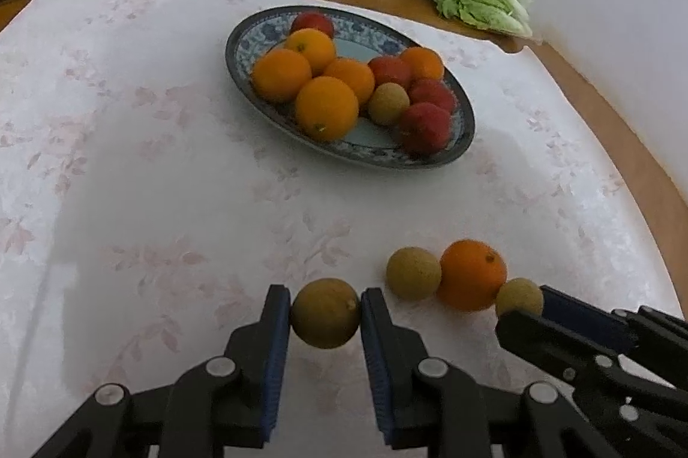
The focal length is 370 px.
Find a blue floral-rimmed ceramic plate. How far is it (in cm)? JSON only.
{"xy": [361, 38], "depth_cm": 28.3}
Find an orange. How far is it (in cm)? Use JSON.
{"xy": [474, 270], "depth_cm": 15.3}
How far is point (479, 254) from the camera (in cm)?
15.4
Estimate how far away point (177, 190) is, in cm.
16.3
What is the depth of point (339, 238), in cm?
17.3
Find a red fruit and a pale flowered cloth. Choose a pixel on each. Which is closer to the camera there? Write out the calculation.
Red fruit: at (424, 124), depth ≈ 19.5 cm
Pale flowered cloth: at (95, 208), depth ≈ 14.4 cm
Comparison: 14.4 < 19.5
Closer: pale flowered cloth
